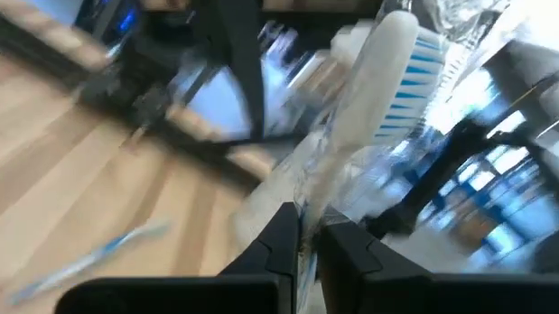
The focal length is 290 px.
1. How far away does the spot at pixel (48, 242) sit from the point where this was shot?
Roughly 0.298m.
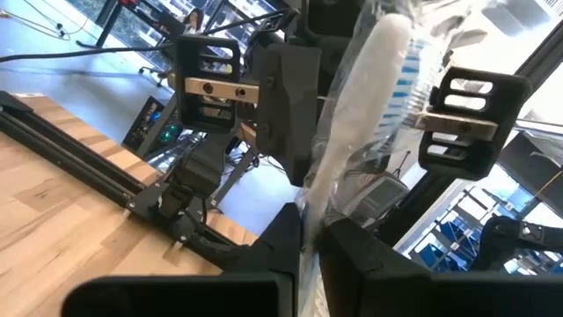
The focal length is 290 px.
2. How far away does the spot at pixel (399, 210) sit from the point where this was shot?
Roughly 0.517m.
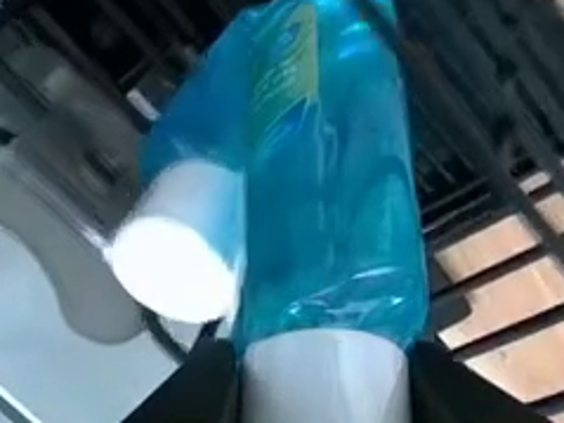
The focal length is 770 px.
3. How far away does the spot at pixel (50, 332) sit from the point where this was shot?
Roughly 1.596m.
